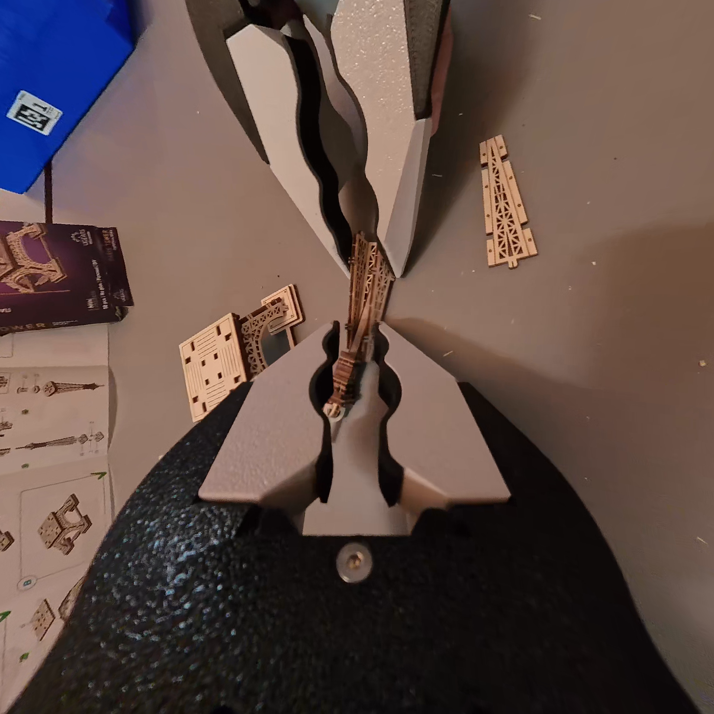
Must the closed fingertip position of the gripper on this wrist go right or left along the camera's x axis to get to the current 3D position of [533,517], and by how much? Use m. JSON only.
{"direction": "right", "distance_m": 0.035}

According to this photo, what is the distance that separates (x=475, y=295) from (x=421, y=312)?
0.026m

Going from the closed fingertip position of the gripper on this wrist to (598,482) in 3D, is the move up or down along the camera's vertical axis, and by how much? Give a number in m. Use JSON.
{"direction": "down", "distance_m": 0.063}

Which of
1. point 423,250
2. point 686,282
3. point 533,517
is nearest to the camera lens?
point 533,517

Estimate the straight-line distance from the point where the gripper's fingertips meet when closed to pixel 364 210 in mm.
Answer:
69

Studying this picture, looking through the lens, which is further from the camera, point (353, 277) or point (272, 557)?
point (353, 277)

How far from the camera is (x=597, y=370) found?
0.117 metres

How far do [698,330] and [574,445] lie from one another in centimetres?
5.8

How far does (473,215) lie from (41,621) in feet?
1.252

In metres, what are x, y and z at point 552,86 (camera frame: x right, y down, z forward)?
(0.085, -0.118, 0.130)

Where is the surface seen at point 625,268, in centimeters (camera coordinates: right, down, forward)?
(10.3, -3.4, 11.5)

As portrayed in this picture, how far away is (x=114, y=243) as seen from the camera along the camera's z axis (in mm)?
278

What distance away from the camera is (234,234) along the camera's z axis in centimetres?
21.3

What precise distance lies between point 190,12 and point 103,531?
34.2 centimetres

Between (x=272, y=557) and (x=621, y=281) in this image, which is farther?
(x=621, y=281)

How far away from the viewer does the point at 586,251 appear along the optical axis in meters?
0.121

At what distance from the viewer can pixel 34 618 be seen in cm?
21.1

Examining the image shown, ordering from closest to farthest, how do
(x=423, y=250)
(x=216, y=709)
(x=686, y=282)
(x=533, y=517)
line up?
(x=216, y=709)
(x=533, y=517)
(x=686, y=282)
(x=423, y=250)

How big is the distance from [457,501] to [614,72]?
6.95 inches

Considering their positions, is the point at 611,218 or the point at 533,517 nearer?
the point at 533,517

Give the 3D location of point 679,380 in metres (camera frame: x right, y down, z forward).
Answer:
(0.115, 0.009, 0.106)

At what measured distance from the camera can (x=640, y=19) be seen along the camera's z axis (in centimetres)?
11.8

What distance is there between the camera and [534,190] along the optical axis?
0.131 meters

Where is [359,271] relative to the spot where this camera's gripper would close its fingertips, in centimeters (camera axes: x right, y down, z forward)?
(0.1, -2.9, 0.1)

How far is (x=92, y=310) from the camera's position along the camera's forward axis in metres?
0.252

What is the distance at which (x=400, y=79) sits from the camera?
0.321ft

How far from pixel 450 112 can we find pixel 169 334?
24.0 cm
